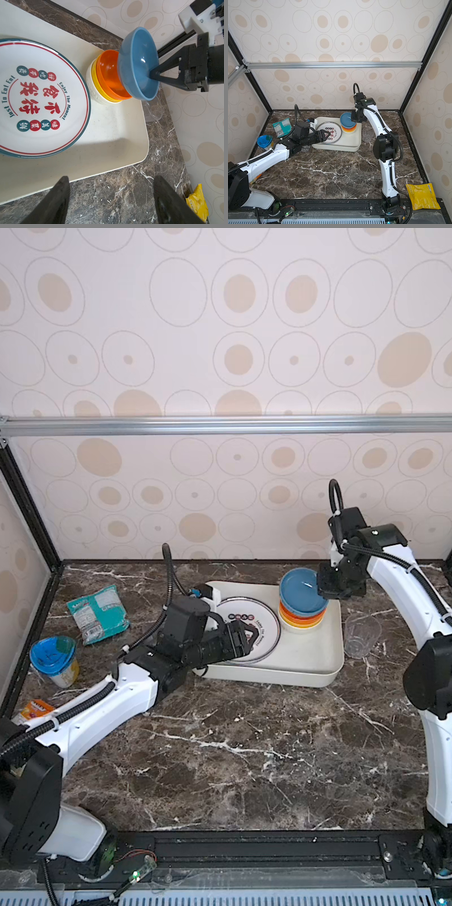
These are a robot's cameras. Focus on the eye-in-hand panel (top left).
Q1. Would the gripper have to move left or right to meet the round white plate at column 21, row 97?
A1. left

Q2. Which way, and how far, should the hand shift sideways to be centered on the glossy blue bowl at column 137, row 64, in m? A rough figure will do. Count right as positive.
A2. 0.06

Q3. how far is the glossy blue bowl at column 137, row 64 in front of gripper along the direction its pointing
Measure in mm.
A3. 216

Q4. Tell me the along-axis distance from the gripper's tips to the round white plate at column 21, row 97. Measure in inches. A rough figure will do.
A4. 6

